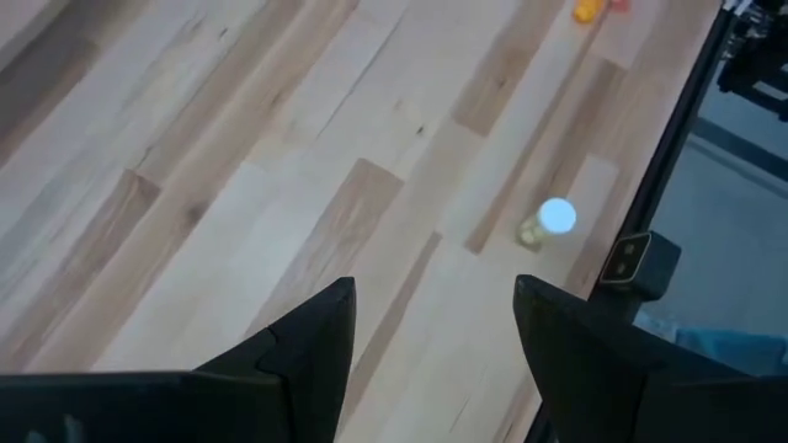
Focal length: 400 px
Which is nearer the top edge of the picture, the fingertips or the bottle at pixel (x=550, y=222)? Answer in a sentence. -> The bottle at pixel (x=550, y=222) is nearer the top of the picture than the fingertips.
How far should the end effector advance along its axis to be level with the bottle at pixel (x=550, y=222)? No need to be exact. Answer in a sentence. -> The along-axis distance from the fingertips to the bottle at pixel (x=550, y=222) works out to 7 in.
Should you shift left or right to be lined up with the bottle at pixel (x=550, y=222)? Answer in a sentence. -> Compared with the jaws, the bottle at pixel (x=550, y=222) is off to the right.
